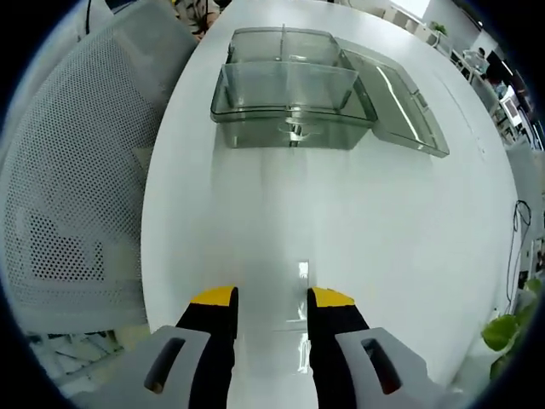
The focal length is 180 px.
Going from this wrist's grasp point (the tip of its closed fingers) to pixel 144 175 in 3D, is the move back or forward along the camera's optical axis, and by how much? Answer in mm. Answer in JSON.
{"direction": "forward", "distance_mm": 21}

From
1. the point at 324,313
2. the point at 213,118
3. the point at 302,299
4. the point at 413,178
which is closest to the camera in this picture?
the point at 324,313

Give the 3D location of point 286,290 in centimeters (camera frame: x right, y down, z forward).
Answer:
(1.0, 5.8, 12.0)

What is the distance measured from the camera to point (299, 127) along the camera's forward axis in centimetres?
11.1

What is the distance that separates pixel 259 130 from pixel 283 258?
0.298ft

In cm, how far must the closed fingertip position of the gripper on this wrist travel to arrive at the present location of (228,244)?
5.1

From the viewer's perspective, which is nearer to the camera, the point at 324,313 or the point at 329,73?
the point at 324,313

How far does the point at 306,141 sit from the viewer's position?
132 mm

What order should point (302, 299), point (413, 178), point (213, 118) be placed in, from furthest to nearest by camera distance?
point (413, 178) > point (302, 299) > point (213, 118)

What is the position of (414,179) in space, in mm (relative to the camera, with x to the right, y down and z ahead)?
(144, -30, 141)

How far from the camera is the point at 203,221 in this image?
0.129 metres

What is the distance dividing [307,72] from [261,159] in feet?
0.274

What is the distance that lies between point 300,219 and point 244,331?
9.5 cm

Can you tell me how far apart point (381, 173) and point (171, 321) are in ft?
0.736

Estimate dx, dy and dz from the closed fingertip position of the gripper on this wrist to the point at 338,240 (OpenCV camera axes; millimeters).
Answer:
(45, -38, 3)

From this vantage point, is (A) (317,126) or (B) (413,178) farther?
(B) (413,178)

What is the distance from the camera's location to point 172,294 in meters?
0.116

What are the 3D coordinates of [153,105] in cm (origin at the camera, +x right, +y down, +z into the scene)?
(-15.1, -13.1, 16.3)

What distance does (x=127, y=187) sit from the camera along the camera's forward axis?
12.9cm

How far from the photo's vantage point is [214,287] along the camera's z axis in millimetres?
119

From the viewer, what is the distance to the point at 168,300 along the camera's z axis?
0.377 ft

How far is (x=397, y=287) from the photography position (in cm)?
11.9

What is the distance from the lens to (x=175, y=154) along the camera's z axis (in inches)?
5.57

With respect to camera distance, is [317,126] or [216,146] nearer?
[317,126]

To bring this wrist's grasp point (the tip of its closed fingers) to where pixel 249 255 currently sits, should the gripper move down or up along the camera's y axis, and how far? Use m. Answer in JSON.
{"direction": "up", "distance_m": 0.029}

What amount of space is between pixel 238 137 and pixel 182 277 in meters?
0.114

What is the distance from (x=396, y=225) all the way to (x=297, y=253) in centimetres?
9.2
